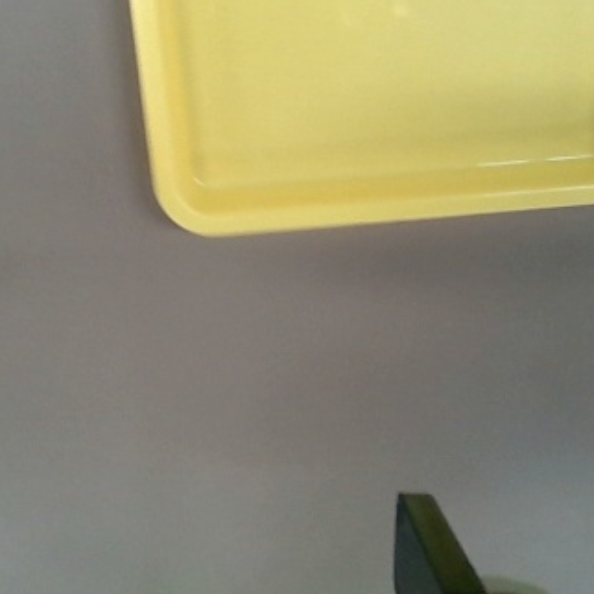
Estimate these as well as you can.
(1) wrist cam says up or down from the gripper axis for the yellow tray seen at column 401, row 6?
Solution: up
